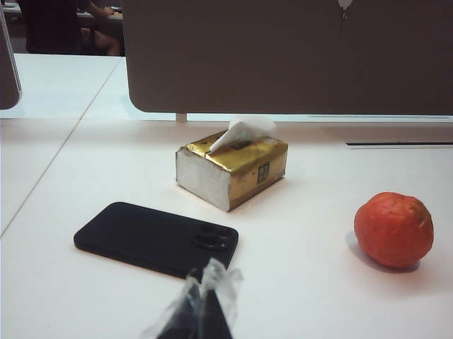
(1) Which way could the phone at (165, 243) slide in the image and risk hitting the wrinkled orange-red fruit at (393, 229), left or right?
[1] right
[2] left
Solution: 1
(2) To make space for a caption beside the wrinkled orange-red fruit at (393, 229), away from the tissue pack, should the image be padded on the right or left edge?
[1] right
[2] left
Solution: 1
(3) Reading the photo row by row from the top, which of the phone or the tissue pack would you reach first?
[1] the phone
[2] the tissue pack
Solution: 2
